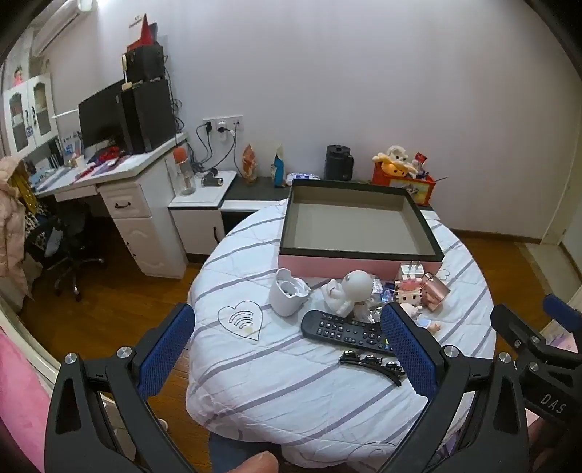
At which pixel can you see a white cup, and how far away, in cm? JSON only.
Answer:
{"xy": [287, 297], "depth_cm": 28.5}

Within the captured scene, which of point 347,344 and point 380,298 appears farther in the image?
point 380,298

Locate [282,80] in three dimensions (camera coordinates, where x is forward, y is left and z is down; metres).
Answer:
(0.965, 0.016, -0.830)

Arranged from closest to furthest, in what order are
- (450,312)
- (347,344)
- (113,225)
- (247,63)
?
(347,344)
(450,312)
(247,63)
(113,225)

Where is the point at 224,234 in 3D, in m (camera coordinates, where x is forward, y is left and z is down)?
(1.170, 0.327, -0.028)

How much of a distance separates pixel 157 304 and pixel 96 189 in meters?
0.72

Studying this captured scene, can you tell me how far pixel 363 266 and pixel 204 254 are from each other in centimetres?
113.2

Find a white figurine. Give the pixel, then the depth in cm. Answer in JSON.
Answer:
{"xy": [351, 291], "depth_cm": 28.0}

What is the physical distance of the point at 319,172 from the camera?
129.6 centimetres

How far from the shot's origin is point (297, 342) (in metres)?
0.27

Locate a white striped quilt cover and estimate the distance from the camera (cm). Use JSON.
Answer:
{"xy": [291, 393], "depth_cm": 22.0}

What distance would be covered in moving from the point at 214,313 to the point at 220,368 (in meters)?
0.09

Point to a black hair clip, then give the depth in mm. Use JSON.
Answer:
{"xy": [371, 364], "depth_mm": 238}

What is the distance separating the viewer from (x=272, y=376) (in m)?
0.24

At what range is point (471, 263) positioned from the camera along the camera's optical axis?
0.36 m

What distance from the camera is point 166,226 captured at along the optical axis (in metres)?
1.06

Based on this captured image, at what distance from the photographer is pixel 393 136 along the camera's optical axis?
109.7 centimetres

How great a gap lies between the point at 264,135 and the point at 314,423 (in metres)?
1.27

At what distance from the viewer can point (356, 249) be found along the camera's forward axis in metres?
0.40

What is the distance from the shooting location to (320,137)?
115.9 centimetres

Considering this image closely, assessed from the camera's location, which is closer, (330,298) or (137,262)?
(330,298)

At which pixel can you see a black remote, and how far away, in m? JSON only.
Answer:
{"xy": [346, 329], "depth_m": 0.276}

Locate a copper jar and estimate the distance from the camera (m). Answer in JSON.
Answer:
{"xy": [435, 293], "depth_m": 0.283}
